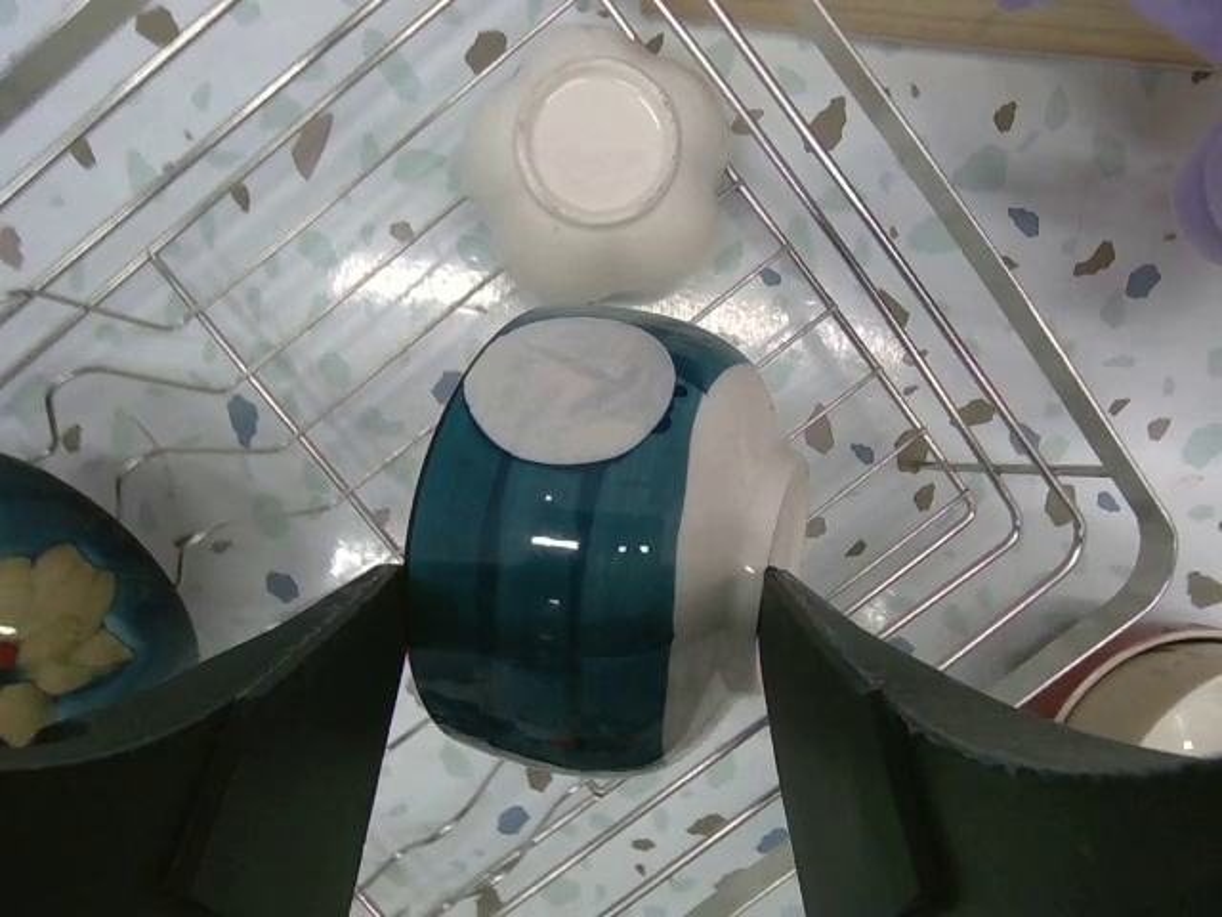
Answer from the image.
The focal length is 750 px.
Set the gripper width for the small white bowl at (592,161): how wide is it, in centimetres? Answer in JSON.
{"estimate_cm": 9.0}

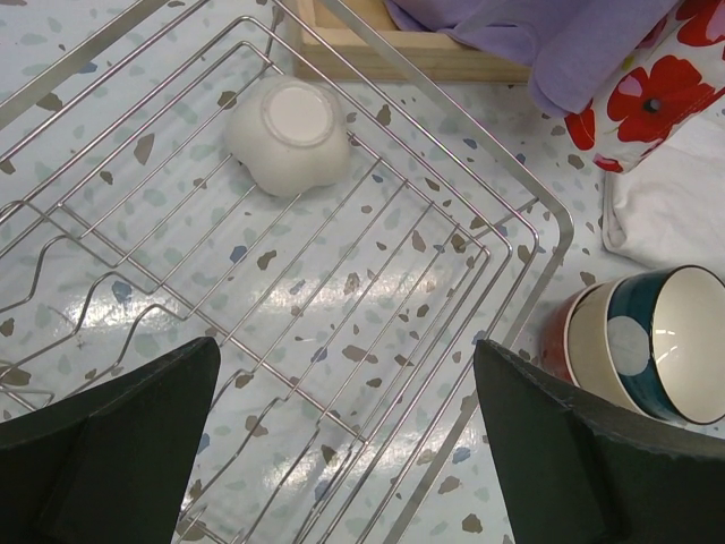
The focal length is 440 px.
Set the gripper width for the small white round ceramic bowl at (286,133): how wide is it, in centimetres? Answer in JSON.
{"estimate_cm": 9.0}

